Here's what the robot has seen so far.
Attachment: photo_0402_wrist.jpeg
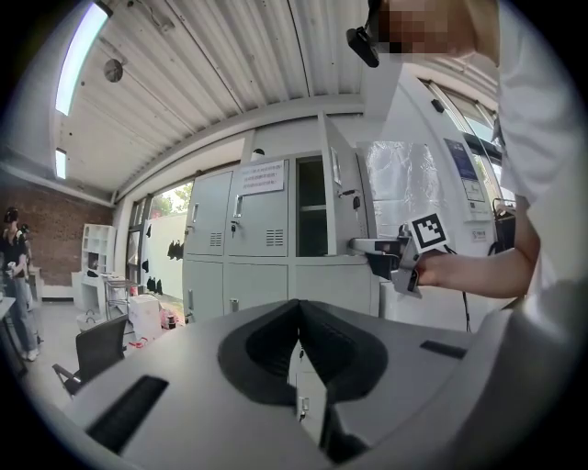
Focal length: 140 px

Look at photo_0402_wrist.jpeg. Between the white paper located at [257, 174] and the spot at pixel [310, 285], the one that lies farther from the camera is the white paper located at [257, 174].
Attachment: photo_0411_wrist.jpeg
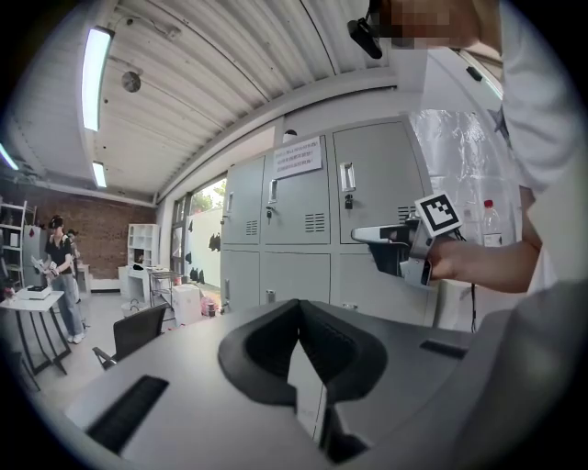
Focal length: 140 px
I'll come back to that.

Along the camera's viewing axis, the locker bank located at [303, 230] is 47 centimeters out.
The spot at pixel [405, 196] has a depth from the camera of 33 centimeters.
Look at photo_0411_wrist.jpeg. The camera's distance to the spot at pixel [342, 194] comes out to 42 centimeters.
